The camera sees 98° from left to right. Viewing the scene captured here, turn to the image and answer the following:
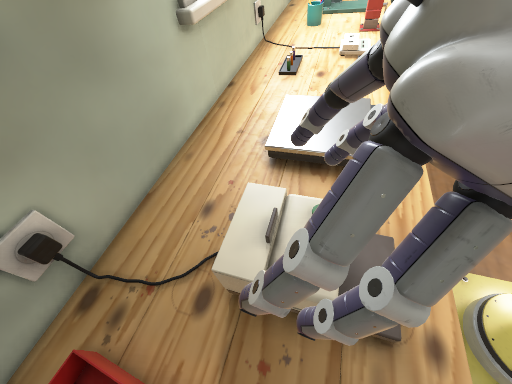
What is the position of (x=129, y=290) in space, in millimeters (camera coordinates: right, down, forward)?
(-234, 182, 412)

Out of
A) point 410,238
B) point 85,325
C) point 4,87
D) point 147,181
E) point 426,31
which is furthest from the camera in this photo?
point 147,181

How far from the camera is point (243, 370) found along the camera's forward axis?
0.321 m

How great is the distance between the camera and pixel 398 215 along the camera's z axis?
447mm

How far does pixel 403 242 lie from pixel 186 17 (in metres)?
0.683

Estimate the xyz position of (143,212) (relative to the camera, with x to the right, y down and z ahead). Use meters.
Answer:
(-0.265, 0.048, 0.525)

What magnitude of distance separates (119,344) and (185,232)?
21.0cm

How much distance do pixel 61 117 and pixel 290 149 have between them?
43.3 centimetres

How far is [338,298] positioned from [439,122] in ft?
0.446

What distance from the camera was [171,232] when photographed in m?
0.482

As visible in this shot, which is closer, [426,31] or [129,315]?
[426,31]

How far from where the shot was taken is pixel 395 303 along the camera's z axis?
12.7 cm

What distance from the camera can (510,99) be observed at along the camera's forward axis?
7.0 centimetres

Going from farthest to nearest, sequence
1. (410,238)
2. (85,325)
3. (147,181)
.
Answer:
(147,181), (85,325), (410,238)

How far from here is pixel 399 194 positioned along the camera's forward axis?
4.12 inches

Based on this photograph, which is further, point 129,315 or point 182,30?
point 182,30

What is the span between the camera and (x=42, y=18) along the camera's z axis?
0.316 m

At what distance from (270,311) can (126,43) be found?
54.7 cm

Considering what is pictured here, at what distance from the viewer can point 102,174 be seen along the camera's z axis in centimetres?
44.0

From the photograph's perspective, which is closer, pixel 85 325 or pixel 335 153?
pixel 335 153

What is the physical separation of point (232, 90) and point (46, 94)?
0.615 meters

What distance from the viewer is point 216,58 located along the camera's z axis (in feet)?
2.541

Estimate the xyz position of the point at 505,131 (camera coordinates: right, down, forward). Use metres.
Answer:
(0.083, -0.020, 0.074)
